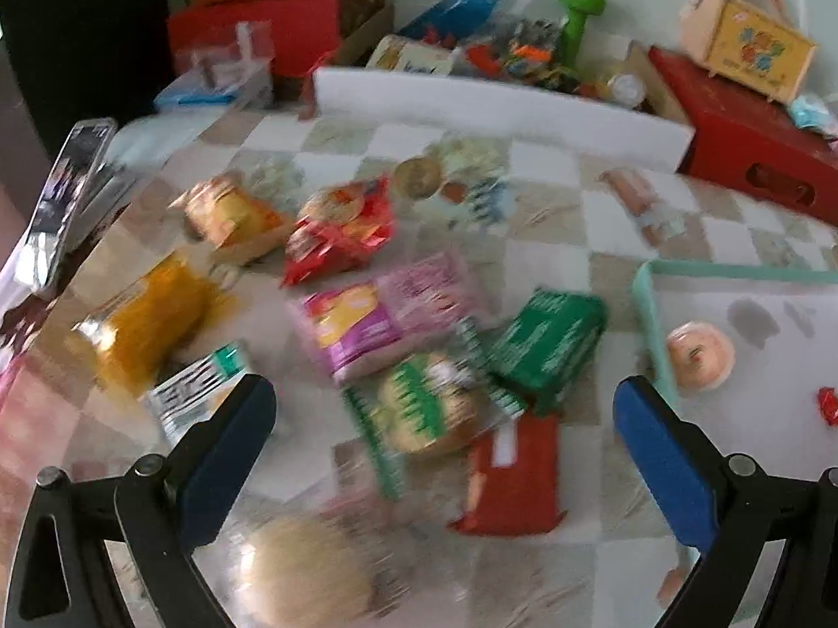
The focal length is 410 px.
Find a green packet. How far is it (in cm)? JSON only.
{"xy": [546, 341], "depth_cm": 20.1}
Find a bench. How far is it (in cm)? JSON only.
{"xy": [549, 585], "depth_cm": 14.7}
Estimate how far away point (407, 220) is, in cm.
29.2
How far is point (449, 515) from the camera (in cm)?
17.1
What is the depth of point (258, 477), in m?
0.17
